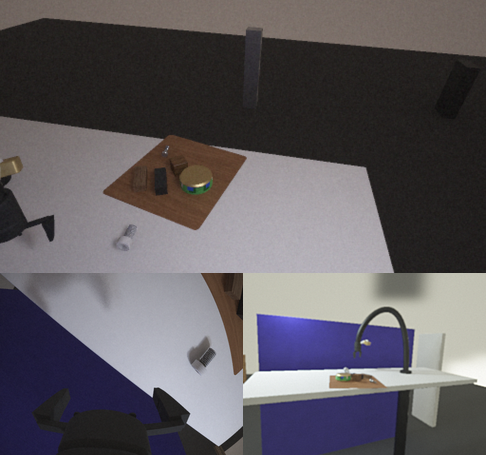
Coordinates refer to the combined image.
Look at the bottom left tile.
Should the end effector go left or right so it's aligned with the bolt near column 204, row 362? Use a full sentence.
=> For alignment with the bolt near column 204, row 362, the direction of travel is right.
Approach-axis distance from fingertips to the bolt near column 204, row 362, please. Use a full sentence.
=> In the pointing direction, the distance still to close between the jaws and the bolt near column 204, row 362 is 71mm.
